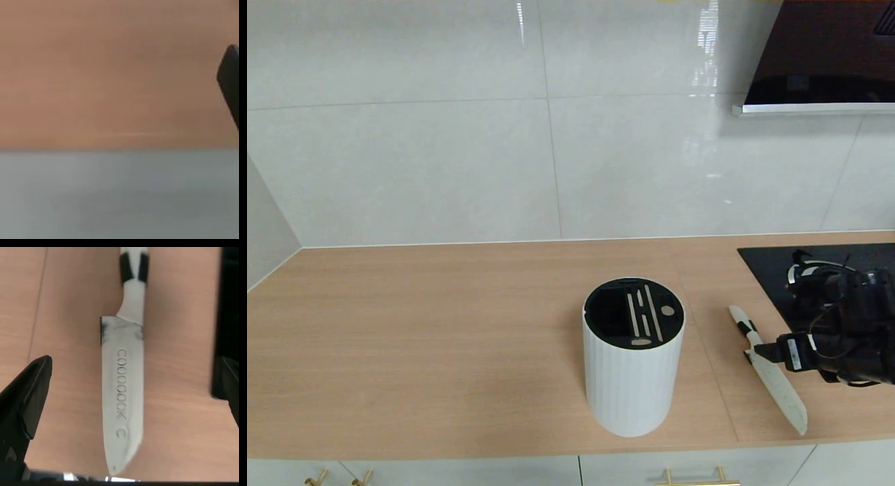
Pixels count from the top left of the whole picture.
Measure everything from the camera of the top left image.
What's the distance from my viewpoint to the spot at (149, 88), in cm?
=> It's 46.5 cm away.
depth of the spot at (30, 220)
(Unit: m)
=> Roughly 0.529 m from the viewpoint.
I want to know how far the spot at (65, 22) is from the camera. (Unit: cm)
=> About 51.6 cm.
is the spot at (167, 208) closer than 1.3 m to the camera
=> yep
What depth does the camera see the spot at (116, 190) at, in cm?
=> Close to 50.3 cm.
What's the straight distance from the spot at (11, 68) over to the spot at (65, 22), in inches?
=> 3.5 in
